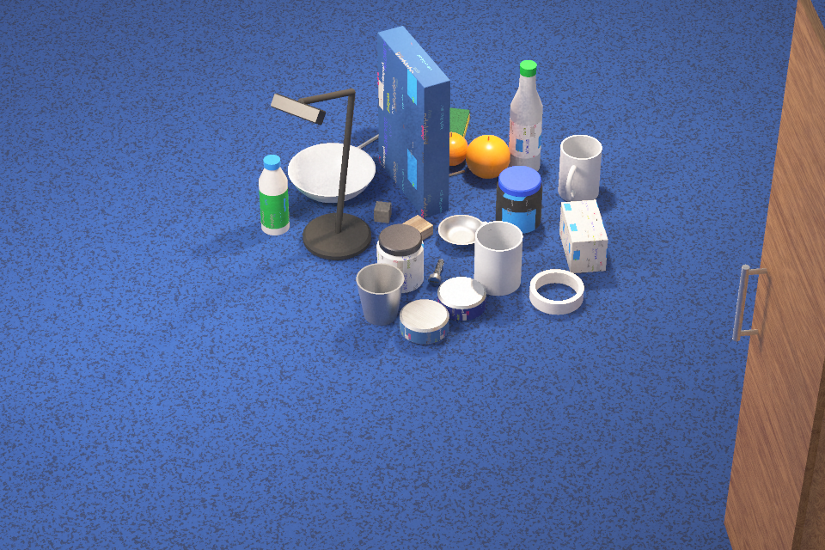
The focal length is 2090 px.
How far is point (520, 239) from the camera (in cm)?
365.0
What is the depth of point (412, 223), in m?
3.790
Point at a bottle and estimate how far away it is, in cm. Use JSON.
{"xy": [526, 120], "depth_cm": 385.2}
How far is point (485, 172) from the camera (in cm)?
388.7
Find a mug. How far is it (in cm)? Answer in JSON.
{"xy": [579, 168], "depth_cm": 381.7}
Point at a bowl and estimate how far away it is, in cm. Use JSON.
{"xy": [459, 229], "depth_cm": 380.5}
